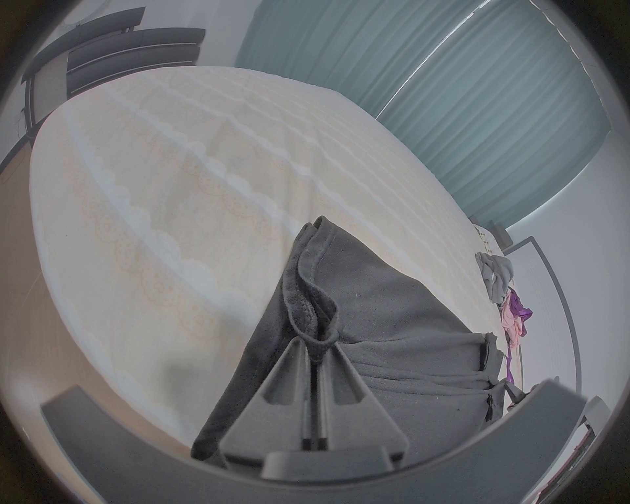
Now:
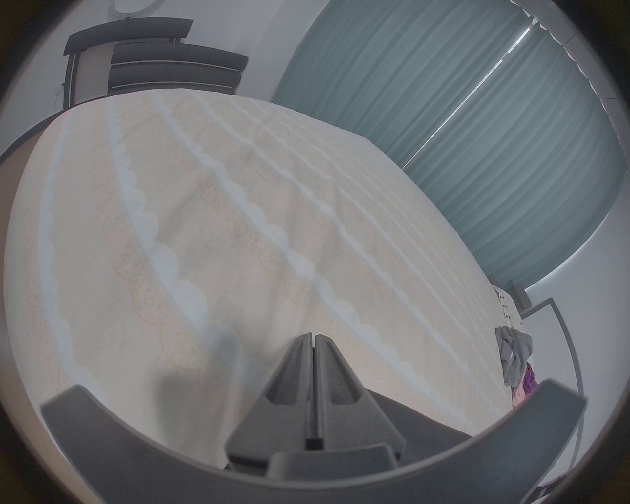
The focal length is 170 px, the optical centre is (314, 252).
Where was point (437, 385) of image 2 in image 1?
[418, 263]
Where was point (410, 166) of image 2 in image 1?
[384, 115]
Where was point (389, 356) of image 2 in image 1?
[373, 229]
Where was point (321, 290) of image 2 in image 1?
[318, 184]
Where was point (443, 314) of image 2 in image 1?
[416, 220]
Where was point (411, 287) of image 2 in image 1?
[385, 196]
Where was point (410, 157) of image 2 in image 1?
[383, 106]
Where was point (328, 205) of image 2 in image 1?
[312, 139]
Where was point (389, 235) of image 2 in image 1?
[363, 162]
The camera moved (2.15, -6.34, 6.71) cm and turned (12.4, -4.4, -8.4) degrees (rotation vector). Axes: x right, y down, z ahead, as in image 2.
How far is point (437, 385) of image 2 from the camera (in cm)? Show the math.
Match in image 1: (418, 263)
Lens distortion: too large to triangulate
Estimated depth ≈ 13.2 cm
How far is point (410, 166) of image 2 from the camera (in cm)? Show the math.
Match in image 1: (384, 115)
Lens distortion: too large to triangulate
Estimated depth ≈ 121.3 cm
